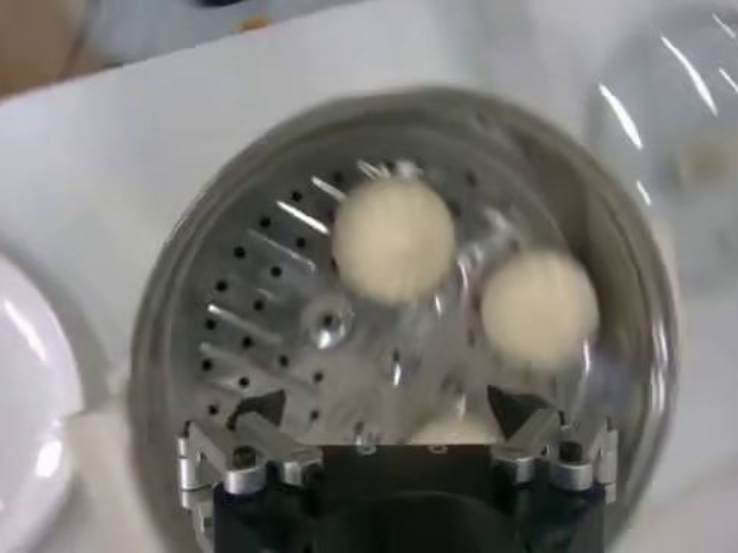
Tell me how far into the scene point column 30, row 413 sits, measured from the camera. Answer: 397 millimetres
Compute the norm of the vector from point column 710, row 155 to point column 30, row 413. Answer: 665 millimetres
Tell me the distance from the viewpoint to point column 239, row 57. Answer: 429 millimetres
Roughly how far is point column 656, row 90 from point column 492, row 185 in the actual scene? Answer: 325 millimetres
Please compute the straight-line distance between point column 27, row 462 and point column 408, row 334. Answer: 334 millimetres
